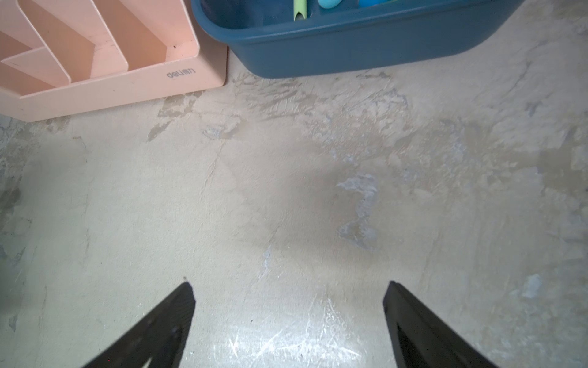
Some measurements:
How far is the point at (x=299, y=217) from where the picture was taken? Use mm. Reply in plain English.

It's 186 mm away.

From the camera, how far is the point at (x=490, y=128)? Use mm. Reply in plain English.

It's roughly 160 mm from the lens.

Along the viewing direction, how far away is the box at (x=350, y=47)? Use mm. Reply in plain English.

About 153 mm.

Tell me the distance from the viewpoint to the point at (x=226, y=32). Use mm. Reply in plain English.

Close to 146 mm.

